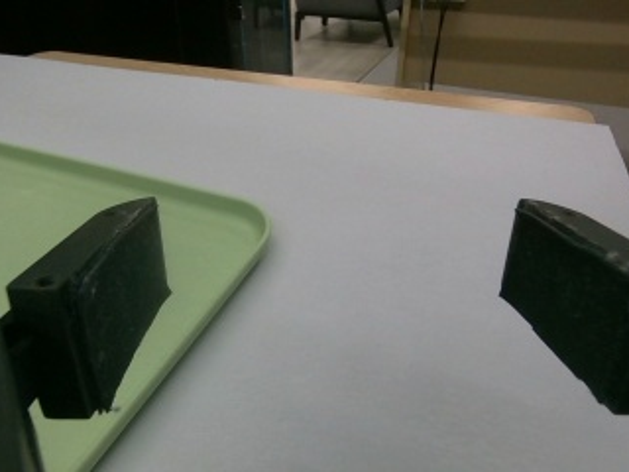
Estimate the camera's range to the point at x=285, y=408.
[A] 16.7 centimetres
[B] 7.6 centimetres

A

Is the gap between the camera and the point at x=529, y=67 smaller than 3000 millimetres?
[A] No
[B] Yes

B

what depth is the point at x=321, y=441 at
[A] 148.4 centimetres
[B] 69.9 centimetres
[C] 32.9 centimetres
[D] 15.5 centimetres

D

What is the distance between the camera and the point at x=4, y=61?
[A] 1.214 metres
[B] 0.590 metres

B

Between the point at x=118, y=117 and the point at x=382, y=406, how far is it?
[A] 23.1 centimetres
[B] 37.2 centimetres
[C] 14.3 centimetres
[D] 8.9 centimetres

B

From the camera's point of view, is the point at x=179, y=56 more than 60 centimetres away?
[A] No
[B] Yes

B

